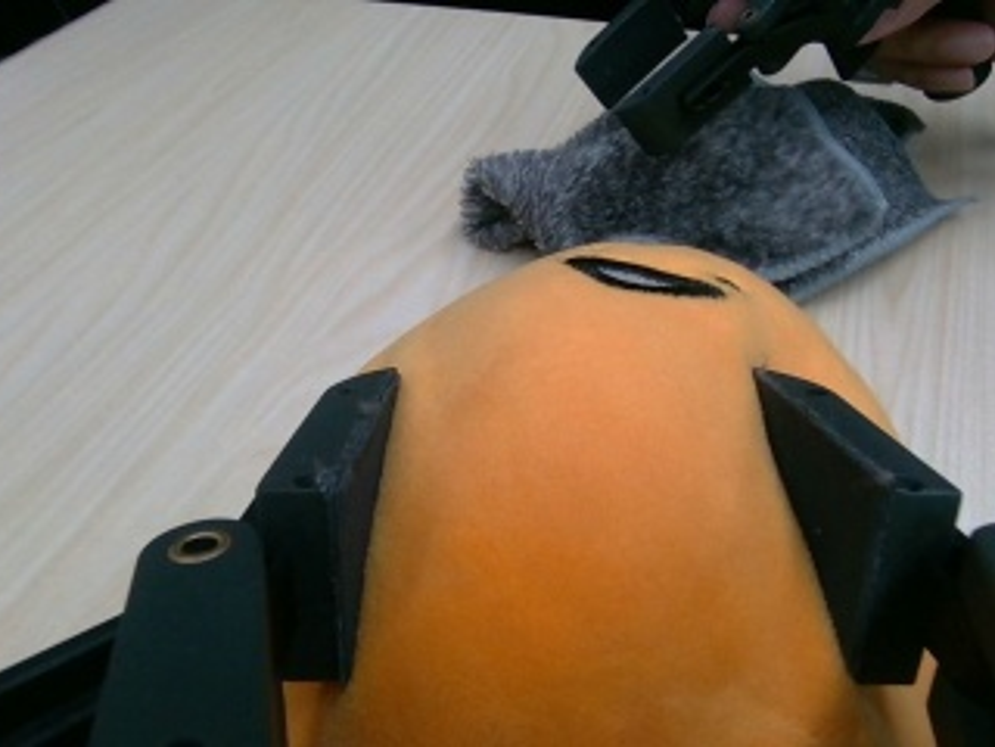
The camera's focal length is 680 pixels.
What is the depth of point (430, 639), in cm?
7.6
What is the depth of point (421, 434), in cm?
8.9
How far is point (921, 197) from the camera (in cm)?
26.1
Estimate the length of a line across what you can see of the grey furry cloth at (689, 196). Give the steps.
Real size: about 17.8 cm
Edge pixels: (461, 210), (917, 183)
Size in pixels = sqrt((917 - 461)^2 + (210 - 183)^2) = 457 px
